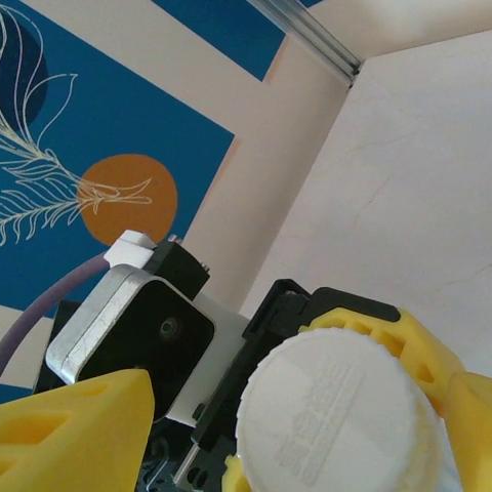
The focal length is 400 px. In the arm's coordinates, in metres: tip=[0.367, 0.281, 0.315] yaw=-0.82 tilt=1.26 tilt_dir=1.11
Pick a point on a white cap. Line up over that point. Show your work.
White cap: pixel (332, 420)
Going straight down, the gripper lands at: (298, 389)
Gap right in the image ~ 0.011 m
Gap up in the image ~ -0.009 m
Image right, in the arm's axes = (cos(yaw), sin(yaw)) = (cos(-0.82), sin(-0.82)) = (0.682, -0.731)
Image up, in the arm's axes = (-sin(yaw), cos(yaw)) = (0.731, 0.682)
Move = gap right * image right + gap up * image up = 0.011 * (0.682, -0.731) + (-0.009) * (0.731, 0.682) = (0.001, -0.014) m
Target = tip + move = (0.367, 0.281) + (0.001, -0.014) = (0.368, 0.267) m
Distance to move = sqrt(0.001**2 + (-0.014)**2) = 0.014 m
Already lined up (within 0.02 m)? 0.014 < 0.02, so yes
